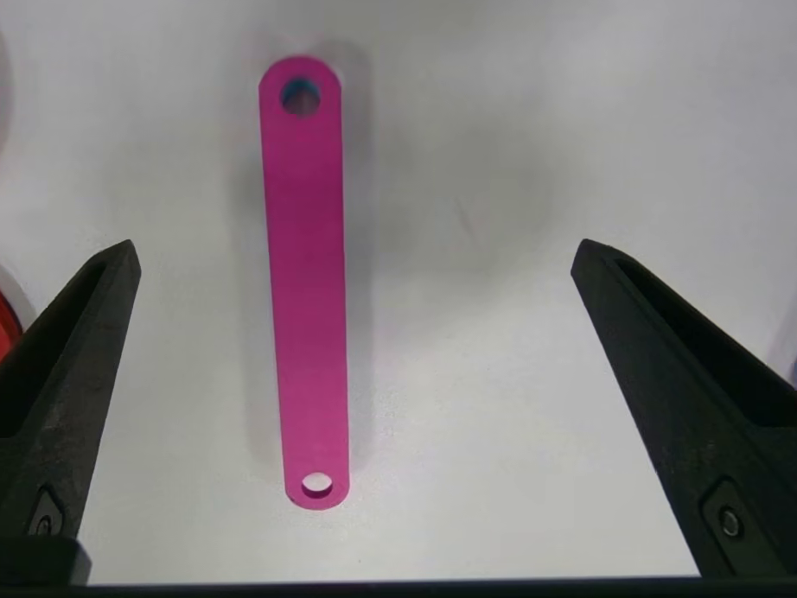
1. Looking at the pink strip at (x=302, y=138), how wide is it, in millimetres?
20 mm
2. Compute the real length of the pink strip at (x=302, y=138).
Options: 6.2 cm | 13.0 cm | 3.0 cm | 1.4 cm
13.0 cm
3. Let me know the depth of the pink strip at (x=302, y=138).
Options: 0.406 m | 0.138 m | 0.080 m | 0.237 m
0.138 m
